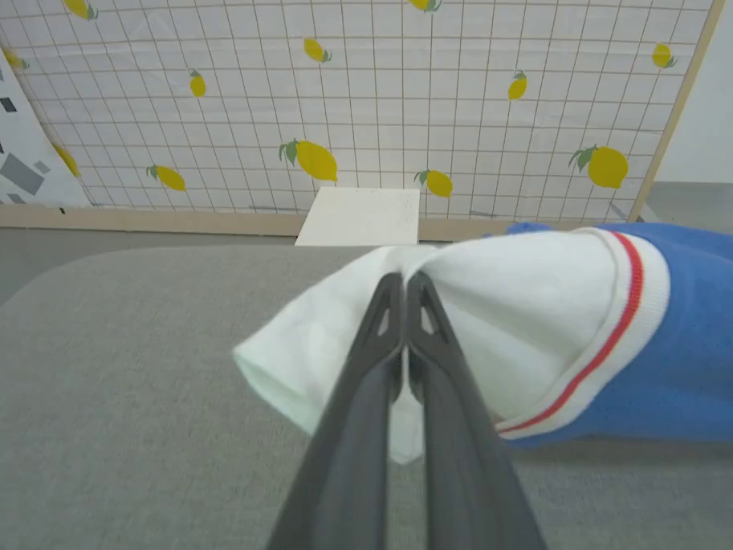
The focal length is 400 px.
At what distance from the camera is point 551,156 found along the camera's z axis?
72.9cm

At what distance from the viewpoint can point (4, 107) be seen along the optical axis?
2.589 feet

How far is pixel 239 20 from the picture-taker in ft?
2.09

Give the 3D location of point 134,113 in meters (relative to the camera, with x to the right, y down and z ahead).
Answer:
(-0.457, -0.319, 0.772)

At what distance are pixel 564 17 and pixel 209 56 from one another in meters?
0.60

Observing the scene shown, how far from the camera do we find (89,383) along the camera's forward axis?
0.823 ft

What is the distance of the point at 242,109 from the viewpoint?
2.434ft

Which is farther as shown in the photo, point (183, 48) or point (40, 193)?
point (40, 193)

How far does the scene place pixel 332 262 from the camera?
12.81 inches

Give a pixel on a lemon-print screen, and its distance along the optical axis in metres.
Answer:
(399, 86), 0.677 metres

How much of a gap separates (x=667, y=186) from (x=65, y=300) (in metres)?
1.20

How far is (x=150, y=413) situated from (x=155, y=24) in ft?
2.31

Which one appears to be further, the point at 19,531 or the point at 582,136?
the point at 582,136

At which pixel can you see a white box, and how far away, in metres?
(360,215), 0.757 metres

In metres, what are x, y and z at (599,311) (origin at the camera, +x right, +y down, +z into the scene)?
(0.065, 0.010, 0.105)

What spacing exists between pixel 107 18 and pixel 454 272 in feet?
2.78

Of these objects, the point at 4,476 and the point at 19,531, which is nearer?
the point at 19,531

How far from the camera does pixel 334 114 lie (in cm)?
72.6

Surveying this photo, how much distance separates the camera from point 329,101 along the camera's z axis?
0.71 meters
